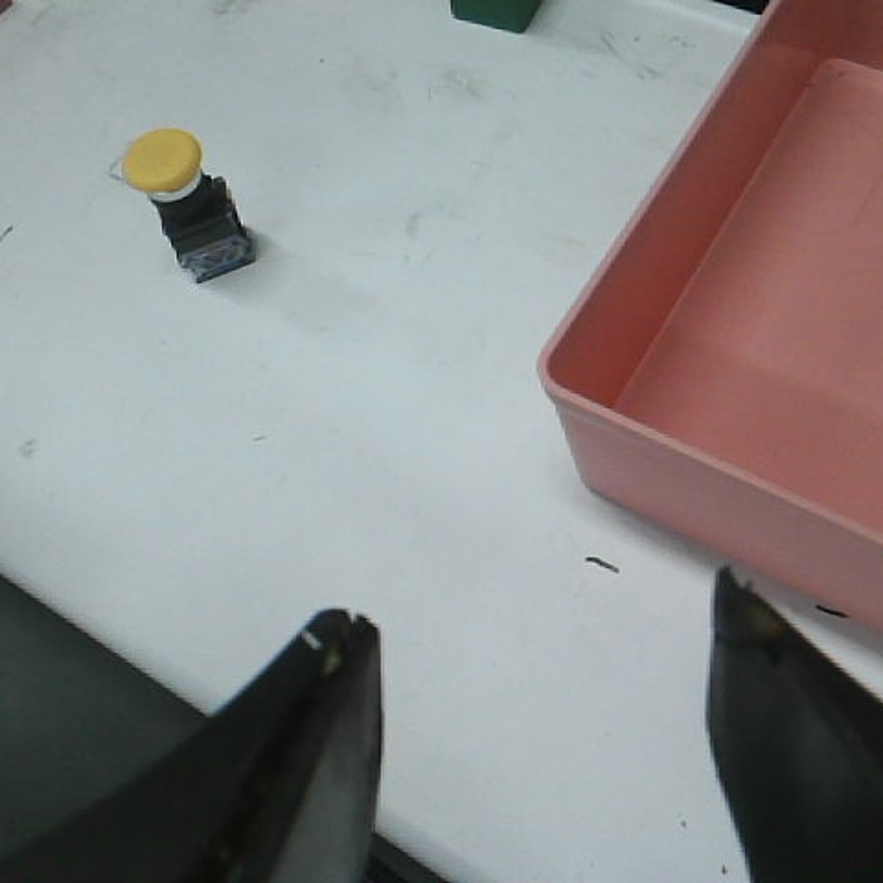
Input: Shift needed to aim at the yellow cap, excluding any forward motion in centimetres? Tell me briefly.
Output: 17.4 cm left and 3.3 cm up should do it.
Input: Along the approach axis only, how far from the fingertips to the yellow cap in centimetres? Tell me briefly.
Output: About 34.3 cm.
